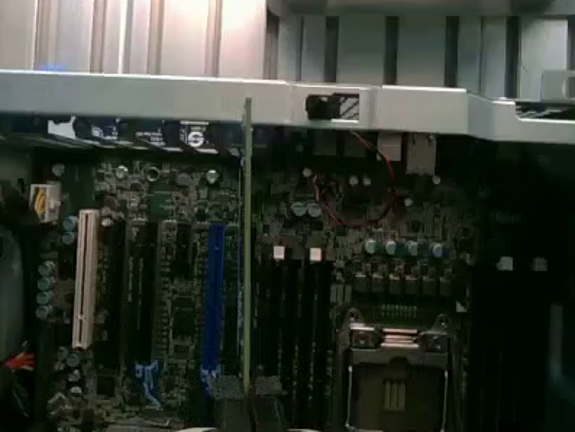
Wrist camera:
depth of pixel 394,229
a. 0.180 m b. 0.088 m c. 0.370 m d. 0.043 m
c

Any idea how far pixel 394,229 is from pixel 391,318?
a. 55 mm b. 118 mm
a

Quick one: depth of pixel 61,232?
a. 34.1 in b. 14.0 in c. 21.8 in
b

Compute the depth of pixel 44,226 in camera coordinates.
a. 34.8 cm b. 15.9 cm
a

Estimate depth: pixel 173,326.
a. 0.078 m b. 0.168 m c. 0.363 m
c

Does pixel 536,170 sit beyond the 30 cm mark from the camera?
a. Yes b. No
a

